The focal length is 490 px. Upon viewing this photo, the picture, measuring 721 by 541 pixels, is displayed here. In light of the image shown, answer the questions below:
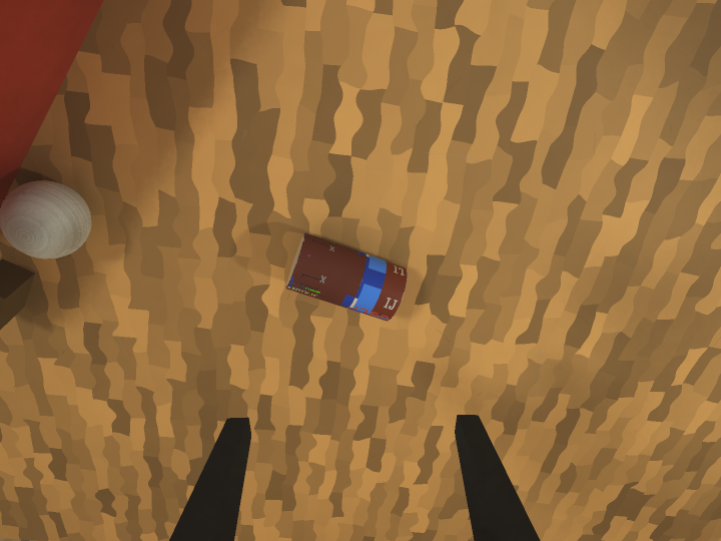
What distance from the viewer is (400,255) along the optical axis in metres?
0.291

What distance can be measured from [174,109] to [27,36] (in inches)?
2.77

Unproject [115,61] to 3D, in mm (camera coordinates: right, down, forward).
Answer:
(-119, -101, 237)

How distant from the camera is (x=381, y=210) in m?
0.276

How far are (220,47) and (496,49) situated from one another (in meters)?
0.132

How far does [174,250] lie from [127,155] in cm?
5.9

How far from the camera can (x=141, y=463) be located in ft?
1.239

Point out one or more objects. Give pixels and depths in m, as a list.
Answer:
- ball (45, 219): 0.238 m
- battery (346, 278): 0.262 m

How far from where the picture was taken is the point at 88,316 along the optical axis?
0.310 metres

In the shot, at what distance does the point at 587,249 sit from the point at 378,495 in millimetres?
254

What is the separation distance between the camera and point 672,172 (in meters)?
0.267

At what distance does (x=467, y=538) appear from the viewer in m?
0.429

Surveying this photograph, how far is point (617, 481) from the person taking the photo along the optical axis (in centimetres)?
39.3

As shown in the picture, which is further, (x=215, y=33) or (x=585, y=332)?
(x=585, y=332)

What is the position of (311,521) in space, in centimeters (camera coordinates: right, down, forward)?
(-4.1, 21.3, 41.5)

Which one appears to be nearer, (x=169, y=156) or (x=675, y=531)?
(x=169, y=156)

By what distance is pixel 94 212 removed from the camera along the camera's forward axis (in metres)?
0.275

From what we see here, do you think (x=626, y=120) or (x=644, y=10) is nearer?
(x=644, y=10)
